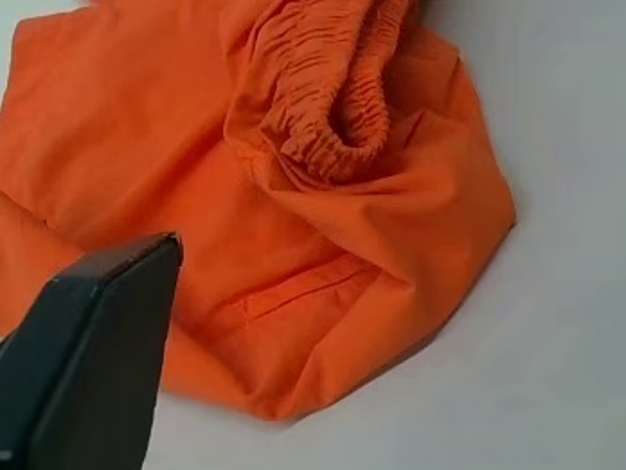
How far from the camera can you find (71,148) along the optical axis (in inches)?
12.52

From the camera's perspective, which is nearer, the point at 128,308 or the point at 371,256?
the point at 128,308

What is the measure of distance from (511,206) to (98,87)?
0.669 ft

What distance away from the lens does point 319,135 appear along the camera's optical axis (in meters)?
0.218

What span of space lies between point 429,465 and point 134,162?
0.179 metres

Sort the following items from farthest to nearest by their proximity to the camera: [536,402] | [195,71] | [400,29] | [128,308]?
[195,71] > [400,29] > [536,402] > [128,308]

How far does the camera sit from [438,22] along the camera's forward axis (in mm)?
297

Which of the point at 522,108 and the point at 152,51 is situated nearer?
the point at 522,108

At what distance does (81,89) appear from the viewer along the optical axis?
13.18 inches

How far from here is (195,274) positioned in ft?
0.835

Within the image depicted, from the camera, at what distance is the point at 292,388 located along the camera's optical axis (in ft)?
0.719

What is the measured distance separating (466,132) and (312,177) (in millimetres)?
54

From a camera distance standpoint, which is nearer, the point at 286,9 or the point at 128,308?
the point at 128,308

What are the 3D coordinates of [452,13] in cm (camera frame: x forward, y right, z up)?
(29.7, 5.9, 9.4)

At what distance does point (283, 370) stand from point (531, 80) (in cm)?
14.0

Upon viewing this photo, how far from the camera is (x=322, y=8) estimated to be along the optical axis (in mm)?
247

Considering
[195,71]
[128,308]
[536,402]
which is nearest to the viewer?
[128,308]

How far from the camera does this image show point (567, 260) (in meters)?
0.214

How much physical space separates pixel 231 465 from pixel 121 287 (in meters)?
0.145

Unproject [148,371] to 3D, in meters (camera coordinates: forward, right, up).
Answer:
(0.090, -0.021, -0.017)

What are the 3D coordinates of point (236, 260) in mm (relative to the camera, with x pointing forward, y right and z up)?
(251, -27, -9)

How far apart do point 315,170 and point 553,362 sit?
0.091 meters

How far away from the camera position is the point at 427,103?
0.248 m
